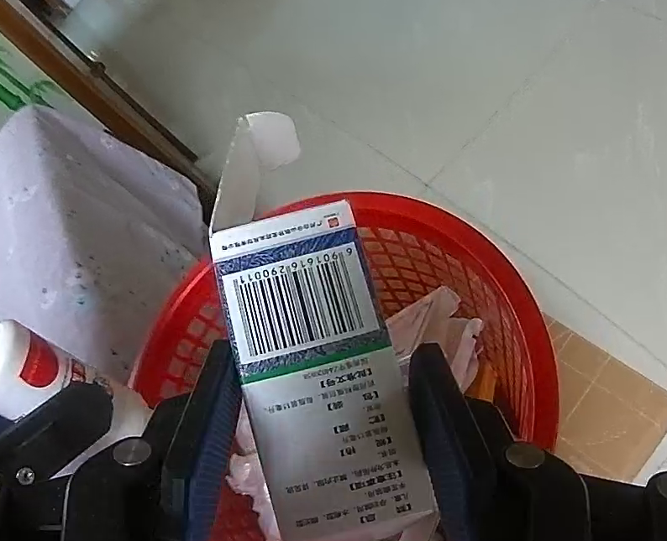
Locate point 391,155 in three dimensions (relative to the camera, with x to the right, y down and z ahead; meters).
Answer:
(0.153, -0.297, 1.311)

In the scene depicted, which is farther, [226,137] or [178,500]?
[226,137]

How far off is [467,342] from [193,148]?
64.99 inches

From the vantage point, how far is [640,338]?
2.792ft

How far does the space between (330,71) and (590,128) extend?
33.68 inches

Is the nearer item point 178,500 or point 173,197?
point 178,500

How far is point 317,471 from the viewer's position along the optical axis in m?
0.107

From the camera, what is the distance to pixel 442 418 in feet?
0.320

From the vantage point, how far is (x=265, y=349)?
113 millimetres

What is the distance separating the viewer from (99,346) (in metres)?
0.331

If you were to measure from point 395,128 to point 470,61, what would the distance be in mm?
299

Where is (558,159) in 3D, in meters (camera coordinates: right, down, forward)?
(0.517, -0.245, 1.083)

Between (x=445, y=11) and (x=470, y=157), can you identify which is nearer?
(x=470, y=157)

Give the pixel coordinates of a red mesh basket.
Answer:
(533,338)

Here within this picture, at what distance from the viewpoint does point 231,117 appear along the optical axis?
1.707 m

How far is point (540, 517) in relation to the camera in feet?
0.224

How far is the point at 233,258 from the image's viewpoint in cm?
12.0
